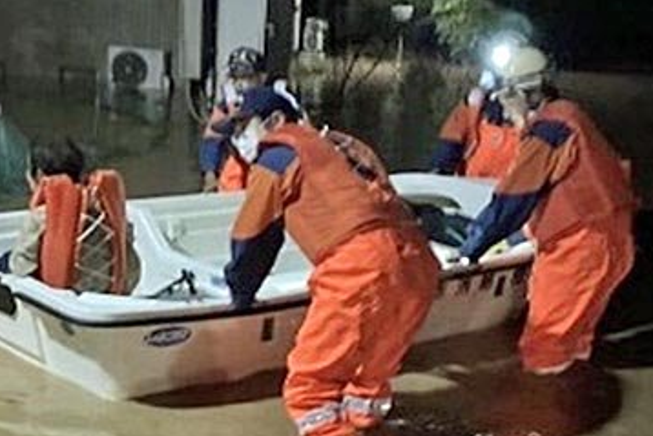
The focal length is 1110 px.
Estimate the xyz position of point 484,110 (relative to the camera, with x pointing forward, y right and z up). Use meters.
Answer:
(7.15, 1.01, 0.69)

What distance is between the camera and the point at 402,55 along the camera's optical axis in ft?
63.7

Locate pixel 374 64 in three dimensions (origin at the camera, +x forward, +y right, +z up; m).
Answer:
(18.09, 0.78, 2.49)

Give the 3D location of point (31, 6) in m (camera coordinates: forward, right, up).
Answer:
(14.55, -3.90, 2.80)

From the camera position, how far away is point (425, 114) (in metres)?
13.7

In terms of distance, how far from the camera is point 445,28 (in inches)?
737

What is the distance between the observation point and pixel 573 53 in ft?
76.8

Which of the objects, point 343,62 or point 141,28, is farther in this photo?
point 343,62

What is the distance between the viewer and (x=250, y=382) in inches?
212

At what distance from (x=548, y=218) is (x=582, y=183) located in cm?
24

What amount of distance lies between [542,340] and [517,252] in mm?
529

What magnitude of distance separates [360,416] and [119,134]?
282 inches

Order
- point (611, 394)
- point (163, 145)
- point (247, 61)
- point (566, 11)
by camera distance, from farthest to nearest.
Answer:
point (566, 11) → point (163, 145) → point (247, 61) → point (611, 394)

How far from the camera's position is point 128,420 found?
16.3 feet

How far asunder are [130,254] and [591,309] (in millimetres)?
2348

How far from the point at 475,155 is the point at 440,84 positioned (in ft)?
30.2

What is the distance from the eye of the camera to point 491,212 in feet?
17.9

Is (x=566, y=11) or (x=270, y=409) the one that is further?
(x=566, y=11)

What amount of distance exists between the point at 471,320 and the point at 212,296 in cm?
172

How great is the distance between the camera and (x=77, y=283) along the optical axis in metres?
5.14

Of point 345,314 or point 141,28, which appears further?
point 141,28

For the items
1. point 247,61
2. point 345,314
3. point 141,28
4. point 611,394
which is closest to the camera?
point 345,314

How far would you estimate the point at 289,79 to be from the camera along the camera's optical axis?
13.3 meters
